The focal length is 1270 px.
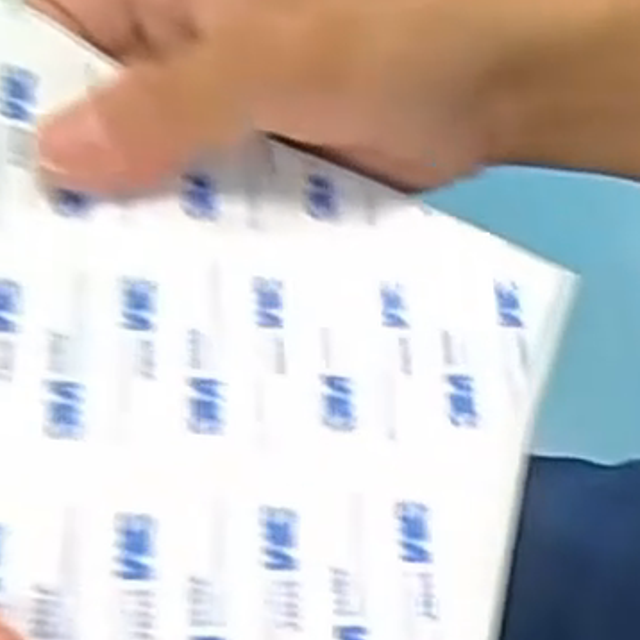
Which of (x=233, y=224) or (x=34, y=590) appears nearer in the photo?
(x=34, y=590)

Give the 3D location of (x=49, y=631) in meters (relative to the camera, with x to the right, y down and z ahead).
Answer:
(-0.048, 0.055, 0.233)

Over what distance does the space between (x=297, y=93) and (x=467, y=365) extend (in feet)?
0.226

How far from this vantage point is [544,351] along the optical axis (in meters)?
0.281

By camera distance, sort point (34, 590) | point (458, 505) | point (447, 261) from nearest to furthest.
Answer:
point (34, 590) → point (458, 505) → point (447, 261)

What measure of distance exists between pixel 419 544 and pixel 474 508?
1.4 cm

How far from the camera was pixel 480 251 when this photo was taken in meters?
0.287

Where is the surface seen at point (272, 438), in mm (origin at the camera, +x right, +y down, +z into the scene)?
(-9, 24, 256)

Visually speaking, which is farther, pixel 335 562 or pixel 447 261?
pixel 447 261

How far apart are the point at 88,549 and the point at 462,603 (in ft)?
0.239

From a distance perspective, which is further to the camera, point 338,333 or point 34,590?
point 338,333

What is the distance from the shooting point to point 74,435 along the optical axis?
248 mm

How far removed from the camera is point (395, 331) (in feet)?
0.901

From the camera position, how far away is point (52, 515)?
24.1cm

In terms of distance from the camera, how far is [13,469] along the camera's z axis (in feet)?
0.796

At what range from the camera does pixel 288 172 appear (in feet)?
0.948

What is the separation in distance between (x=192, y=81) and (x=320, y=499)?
3.53 inches

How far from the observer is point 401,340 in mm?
274

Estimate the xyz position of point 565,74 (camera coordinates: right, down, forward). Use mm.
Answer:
(58, -58, 294)

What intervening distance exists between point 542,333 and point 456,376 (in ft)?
0.079

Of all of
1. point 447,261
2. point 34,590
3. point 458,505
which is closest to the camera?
point 34,590

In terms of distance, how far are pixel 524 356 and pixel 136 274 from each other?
8.6cm

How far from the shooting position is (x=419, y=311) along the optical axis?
0.278 m
